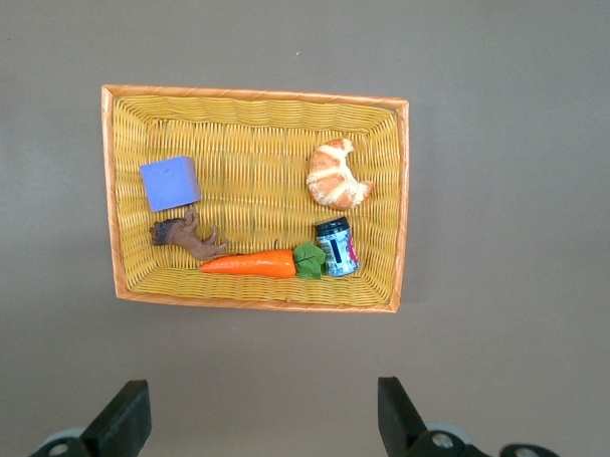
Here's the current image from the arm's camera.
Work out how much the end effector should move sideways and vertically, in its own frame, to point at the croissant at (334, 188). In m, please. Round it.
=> You'd move 0.07m to the right and 0.09m up.
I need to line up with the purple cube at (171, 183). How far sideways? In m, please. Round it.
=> 0.14m to the left, roughly.
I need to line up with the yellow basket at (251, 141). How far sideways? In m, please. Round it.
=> 0.04m to the left, roughly.
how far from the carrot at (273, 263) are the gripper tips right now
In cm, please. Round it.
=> My estimate: 39cm.
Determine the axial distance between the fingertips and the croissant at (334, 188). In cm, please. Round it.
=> Looks like 37cm.
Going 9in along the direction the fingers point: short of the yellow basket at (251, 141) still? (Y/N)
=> Y
